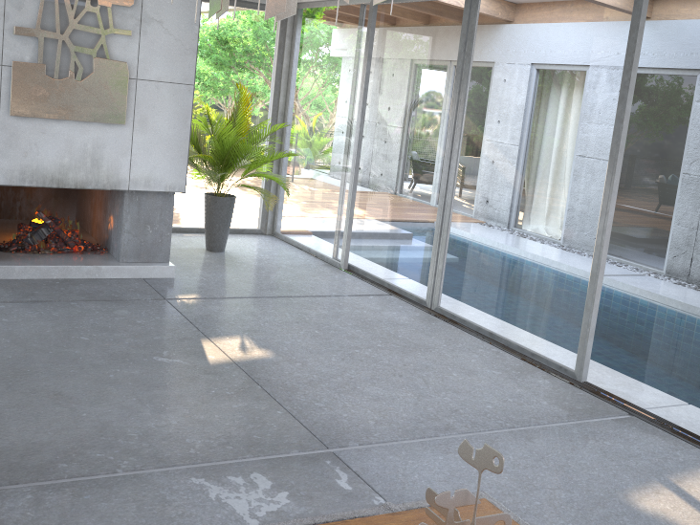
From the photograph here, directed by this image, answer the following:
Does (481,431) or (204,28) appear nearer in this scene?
(481,431)

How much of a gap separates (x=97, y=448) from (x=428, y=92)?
15.2ft

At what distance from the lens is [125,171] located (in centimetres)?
710

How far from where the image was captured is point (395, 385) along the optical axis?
5429 mm

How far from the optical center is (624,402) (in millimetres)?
5620

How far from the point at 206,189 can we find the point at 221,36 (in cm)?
175

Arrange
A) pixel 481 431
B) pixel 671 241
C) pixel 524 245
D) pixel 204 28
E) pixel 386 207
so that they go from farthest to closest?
pixel 671 241, pixel 204 28, pixel 386 207, pixel 524 245, pixel 481 431

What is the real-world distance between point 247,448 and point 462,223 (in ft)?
11.2

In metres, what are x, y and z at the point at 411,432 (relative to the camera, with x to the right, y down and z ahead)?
(0.34, 0.93, 4.71)

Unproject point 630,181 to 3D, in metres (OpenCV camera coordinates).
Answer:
(3.59, -1.04, 10.94)

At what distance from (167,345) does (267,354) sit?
0.67 metres

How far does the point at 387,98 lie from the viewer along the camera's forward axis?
811 cm

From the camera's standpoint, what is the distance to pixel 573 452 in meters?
4.71

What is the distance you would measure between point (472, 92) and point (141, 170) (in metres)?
2.87

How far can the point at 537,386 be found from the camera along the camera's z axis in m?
5.75

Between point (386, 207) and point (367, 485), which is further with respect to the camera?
point (386, 207)

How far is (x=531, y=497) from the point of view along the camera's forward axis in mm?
4111

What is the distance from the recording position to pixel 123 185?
7123 millimetres

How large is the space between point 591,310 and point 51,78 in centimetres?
445

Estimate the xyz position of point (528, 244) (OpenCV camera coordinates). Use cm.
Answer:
(133, -14, 640)

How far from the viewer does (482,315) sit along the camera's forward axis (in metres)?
6.88

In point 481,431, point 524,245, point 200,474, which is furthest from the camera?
point 524,245

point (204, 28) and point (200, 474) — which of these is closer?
point (200, 474)
